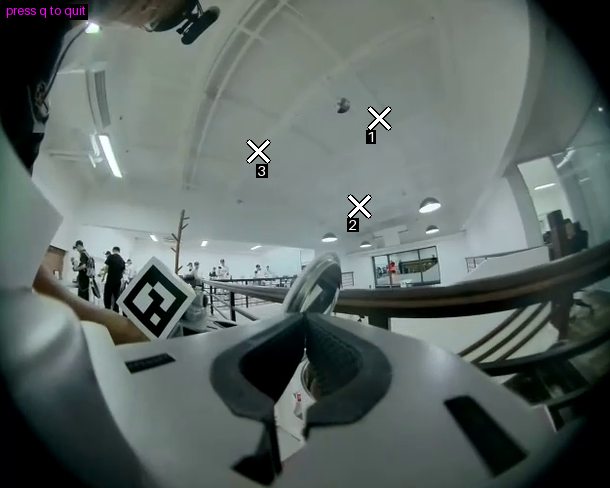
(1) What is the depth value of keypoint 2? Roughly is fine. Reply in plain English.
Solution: From the lens, keypoint 2 is about 15 feet away.
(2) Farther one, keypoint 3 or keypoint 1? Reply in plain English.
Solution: For keypoint 3 versus keypoint 1, the deeper object is keypoint 3.
